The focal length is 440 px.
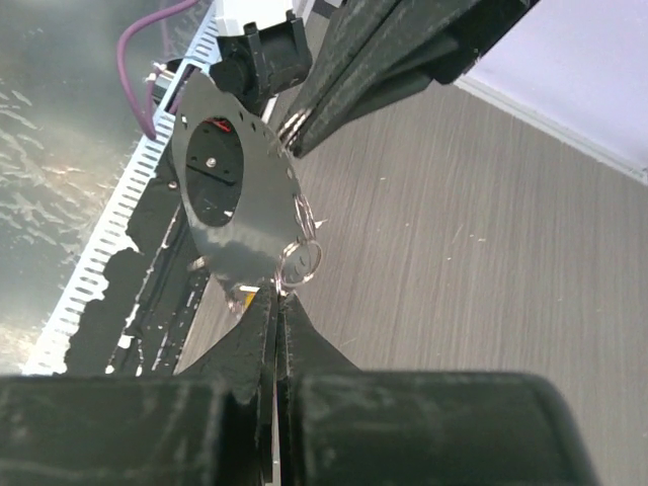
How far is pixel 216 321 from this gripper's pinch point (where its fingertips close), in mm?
333

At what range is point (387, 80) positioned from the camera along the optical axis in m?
0.182

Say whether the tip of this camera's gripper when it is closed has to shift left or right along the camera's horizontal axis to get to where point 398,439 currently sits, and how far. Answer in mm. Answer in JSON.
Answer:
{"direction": "right", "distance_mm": 21}

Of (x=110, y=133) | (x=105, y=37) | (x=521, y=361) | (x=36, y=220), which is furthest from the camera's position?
(x=521, y=361)

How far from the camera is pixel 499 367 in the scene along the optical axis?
0.579m

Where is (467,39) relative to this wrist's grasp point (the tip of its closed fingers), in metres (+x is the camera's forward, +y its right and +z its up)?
(0.027, 0.071, 0.099)

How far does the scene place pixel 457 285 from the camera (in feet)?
1.944

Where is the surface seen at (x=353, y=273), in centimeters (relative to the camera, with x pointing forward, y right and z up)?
(53.9, 3.5, -3.8)

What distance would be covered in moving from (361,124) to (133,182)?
0.317 metres

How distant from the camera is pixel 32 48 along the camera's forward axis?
0.467m

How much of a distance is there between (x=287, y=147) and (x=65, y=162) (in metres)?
0.388

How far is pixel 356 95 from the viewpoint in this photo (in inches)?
6.07

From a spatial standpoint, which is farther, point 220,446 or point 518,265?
point 518,265

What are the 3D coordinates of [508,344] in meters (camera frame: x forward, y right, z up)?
(0.595, 0.242, -0.134)

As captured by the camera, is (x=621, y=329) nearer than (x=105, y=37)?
No

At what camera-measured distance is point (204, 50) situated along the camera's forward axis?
552mm

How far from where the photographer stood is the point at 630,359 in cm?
66.9

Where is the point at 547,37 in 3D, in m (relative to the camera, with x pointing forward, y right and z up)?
(0.707, 0.343, 0.317)

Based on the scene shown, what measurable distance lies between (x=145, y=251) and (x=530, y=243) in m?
0.535

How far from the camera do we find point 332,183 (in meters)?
0.567

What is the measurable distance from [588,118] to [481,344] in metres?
0.504

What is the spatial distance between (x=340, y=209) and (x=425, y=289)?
14.9cm

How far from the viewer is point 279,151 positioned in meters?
0.163

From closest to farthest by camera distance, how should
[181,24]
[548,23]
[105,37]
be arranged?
1. [105,37]
2. [181,24]
3. [548,23]

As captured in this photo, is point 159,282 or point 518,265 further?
point 518,265

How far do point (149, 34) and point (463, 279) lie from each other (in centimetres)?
51.1

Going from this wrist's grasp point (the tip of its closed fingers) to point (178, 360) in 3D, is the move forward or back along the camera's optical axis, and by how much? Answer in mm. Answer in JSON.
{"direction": "forward", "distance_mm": 285}
